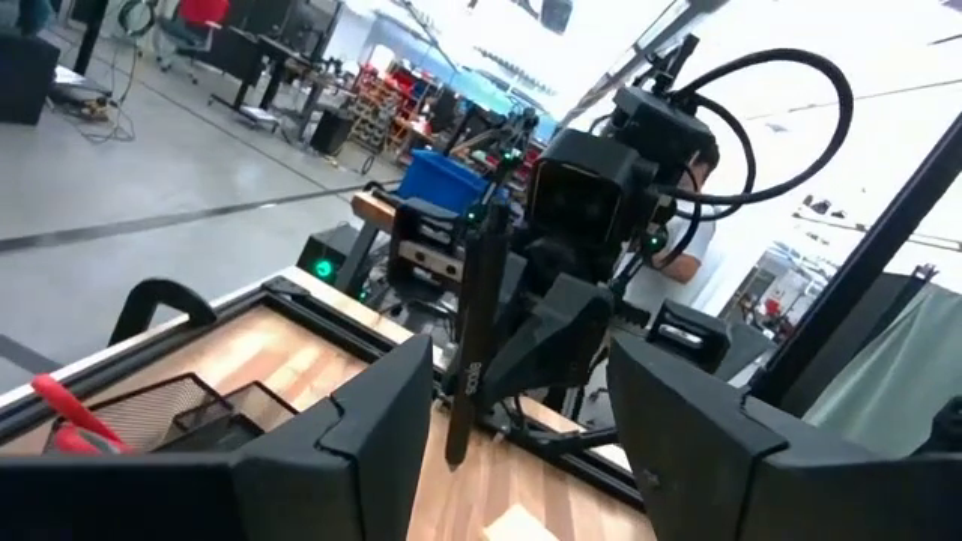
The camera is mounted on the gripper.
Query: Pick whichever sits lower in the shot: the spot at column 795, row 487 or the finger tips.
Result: the spot at column 795, row 487
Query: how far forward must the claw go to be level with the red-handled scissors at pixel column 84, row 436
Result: 127 mm
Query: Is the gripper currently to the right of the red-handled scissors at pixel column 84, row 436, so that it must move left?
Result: yes
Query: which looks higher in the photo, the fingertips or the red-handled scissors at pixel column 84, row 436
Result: the fingertips
